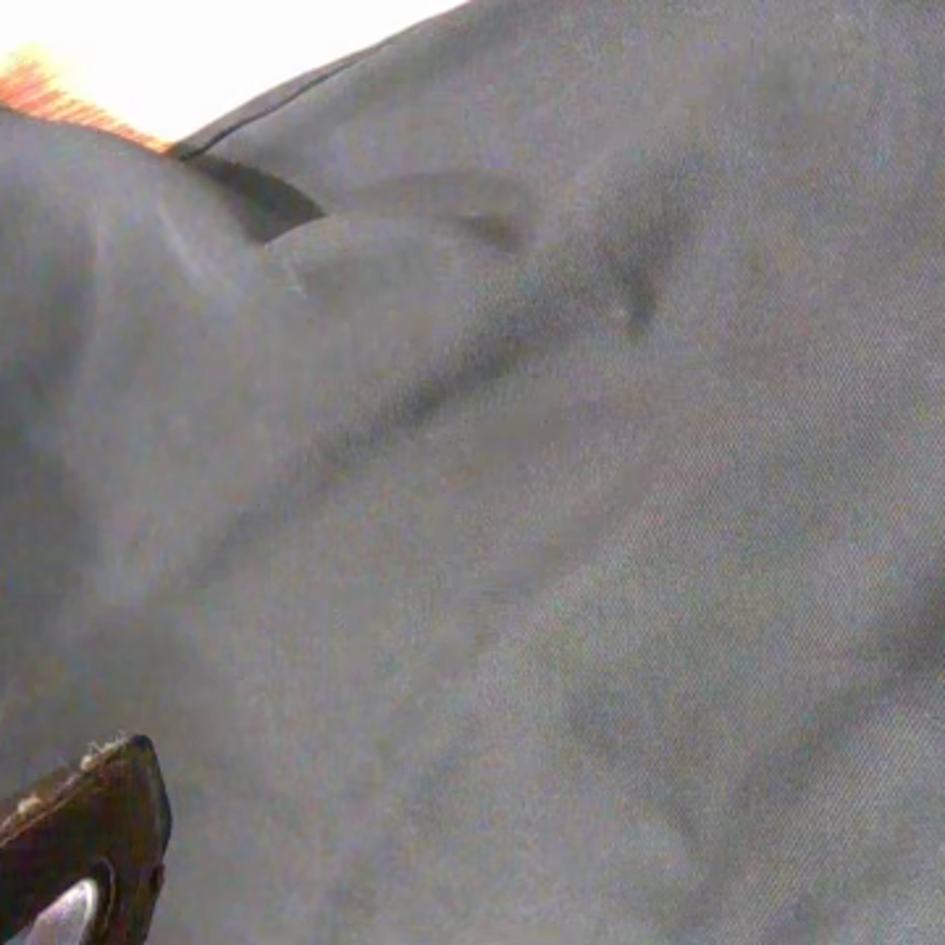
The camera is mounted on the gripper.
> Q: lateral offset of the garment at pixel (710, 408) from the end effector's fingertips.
Right 2.4 cm.
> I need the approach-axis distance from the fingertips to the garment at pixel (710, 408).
9.9 cm.
